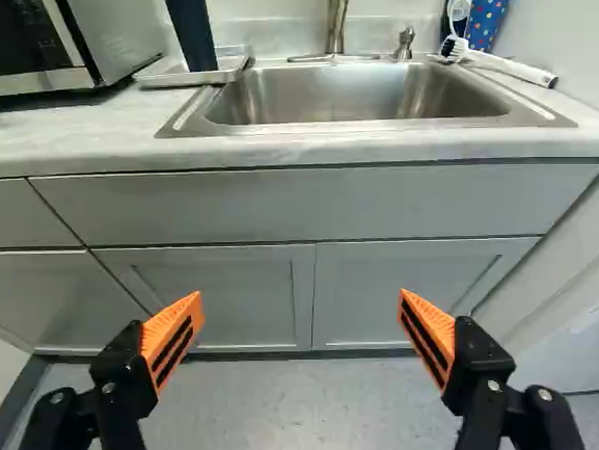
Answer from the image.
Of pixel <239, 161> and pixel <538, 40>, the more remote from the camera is pixel <538, 40>.
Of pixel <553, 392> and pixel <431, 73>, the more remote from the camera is pixel <431, 73>.
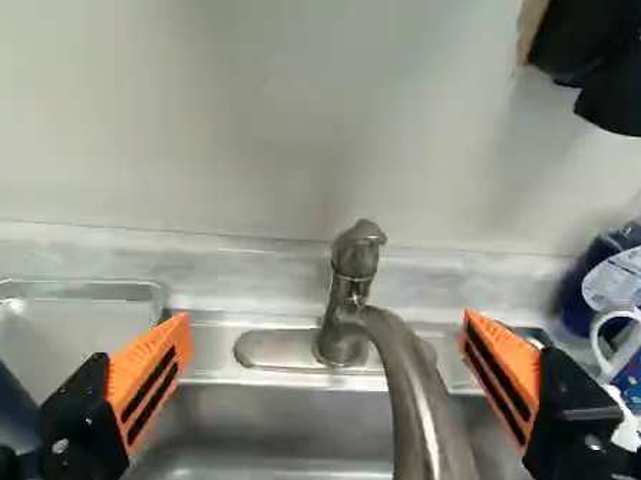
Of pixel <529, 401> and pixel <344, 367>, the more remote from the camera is pixel <344, 367>.
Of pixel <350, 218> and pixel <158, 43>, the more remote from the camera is pixel <350, 218>.
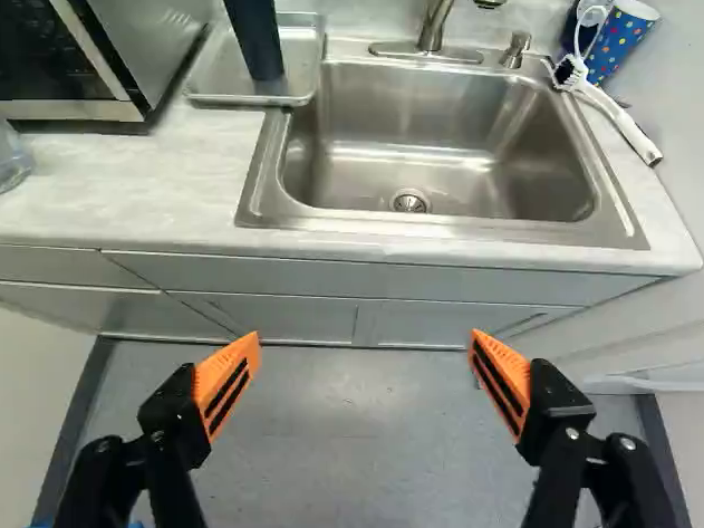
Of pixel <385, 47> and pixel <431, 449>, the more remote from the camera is pixel <431, 449>.
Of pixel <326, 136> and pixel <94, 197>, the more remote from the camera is pixel <326, 136>.
